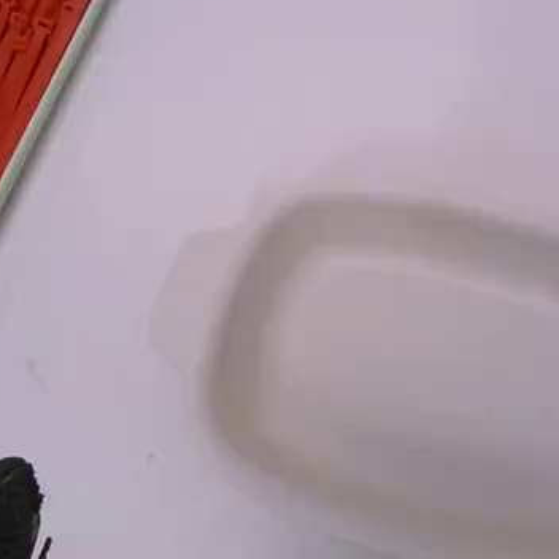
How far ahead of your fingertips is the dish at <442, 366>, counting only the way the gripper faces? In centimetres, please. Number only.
16.6
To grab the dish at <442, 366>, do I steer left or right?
right
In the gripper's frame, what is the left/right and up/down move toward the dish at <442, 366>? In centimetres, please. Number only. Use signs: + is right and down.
(4.9, 9.5)
